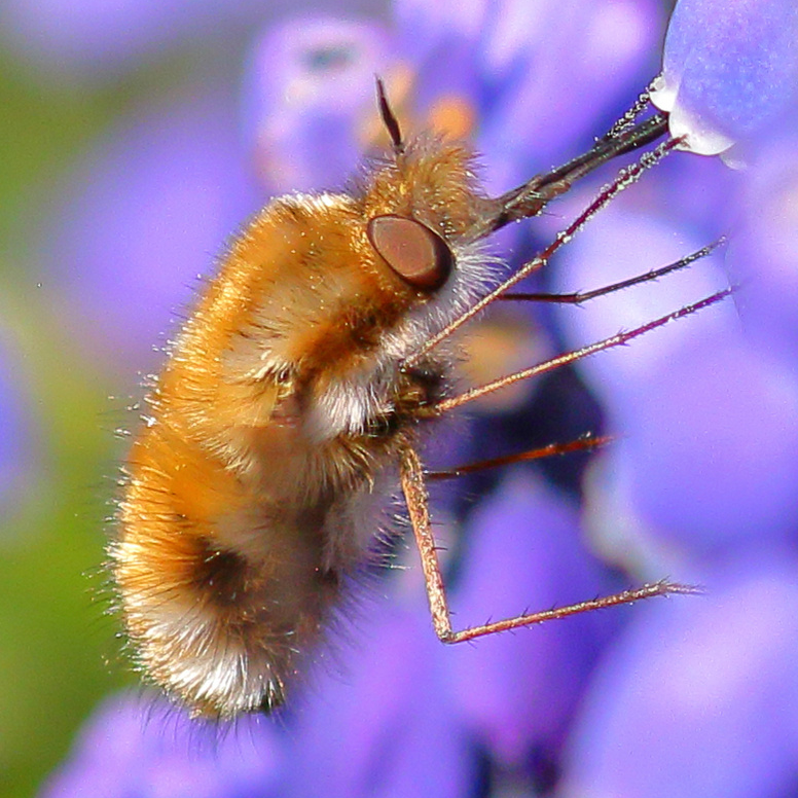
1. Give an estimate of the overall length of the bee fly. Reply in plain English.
Physically, the bee fly is about 1.6 centimeters in length.
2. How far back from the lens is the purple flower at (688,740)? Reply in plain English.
The distance from the camera to the purple flower at (688,740) is 5.4 centimeters.
